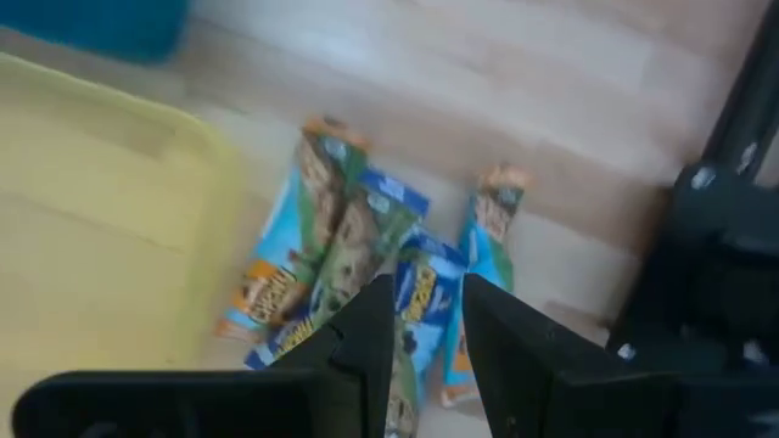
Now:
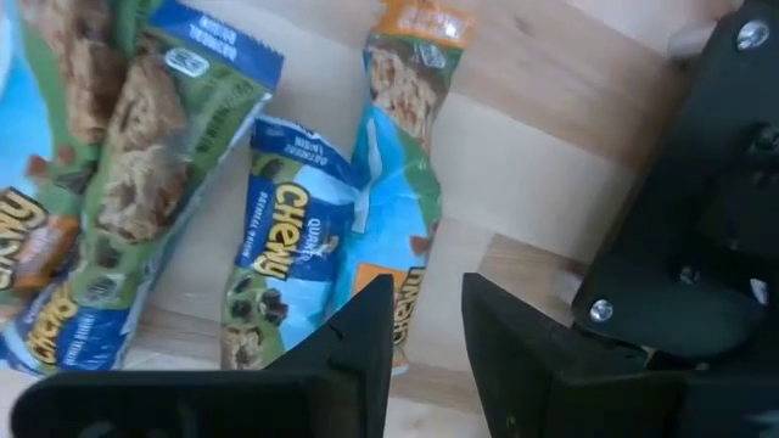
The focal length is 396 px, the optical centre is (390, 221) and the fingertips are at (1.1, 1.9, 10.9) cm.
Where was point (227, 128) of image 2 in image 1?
[398, 237]
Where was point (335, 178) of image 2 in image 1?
[450, 263]
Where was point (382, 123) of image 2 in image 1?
[481, 233]
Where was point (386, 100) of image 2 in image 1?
[483, 221]
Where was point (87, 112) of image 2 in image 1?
[326, 228]
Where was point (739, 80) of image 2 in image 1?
[698, 204]
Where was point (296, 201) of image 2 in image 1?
[429, 276]
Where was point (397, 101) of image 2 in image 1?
[489, 221]
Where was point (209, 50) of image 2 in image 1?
[390, 196]
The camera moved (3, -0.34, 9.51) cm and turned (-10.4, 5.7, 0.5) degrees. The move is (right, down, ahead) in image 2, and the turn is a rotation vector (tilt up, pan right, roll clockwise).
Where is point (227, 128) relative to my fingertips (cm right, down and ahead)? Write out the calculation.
Match in image 1: (398, 237)
Lens distortion: small
Corrected for the turn = (398, 237) rotated by (10.4, -5.7, -0.5) degrees = (358, 165)
Parallax in x = 358 − 227 = 131 px
Pixels from centre = 358 − 390 = -32 px
Depth = (focal length × move right − pixels from centre × move ahead) ÷ parallax = (396 × 3 − (-32) × 9.51) ÷ 131 = (1188 − (-304.32)) ÷ 131 = 1492.32 ÷ 131 = 11.4 cm
Right of the camera = (x − centre x) × depth ÷ focal length = (227 − 390) × 11.4 ÷ 396 = -4.7 cm
Down from the camera = (y − centre y) × depth ÷ focal length = (128 − 221) × 11.4 ÷ 396 = -2.7 cm
Offset = (right, down, depth) − fingertips = (-4.7, -2.7, 11.4) − (1.1, 1.9, 10.9) = (-5.8, -4.6, 0.5) cm
Between the fingers? no
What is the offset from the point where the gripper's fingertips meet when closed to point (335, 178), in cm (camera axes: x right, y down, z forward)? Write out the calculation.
Match in image 1: (450, 263)
Lens distortion: small
Corrected for the turn = (450, 263) rotated by (10.4, -5.7, -0.5) degrees = (410, 190)
Parallax in x = 410 − 335 = 75 px
Pixels from centre = 410 − 390 = 20 px
Depth = (focal length × move right − pixels from centre × move ahead) ÷ parallax = (396 × 3 − 20 × 9.51) ÷ 75 = (1188 − 190.2) ÷ 75 = 997.8 ÷ 75 = 13.3 cm
Right of the camera = (x − centre x) × depth ÷ focal length = (335 − 390) × 13.3 ÷ 396 = -1.8 cm
Down from the camera = (y − centre y) × depth ÷ focal length = (178 − 221) × 13.3 ÷ 396 = -1.4 cm
Offset = (right, down, depth) − fingertips = (-1.8, -1.4, 13.3) − (1.1, 1.9, 10.9) = (-2.9, -3.3, 2.4) cm
Between the fingers? no
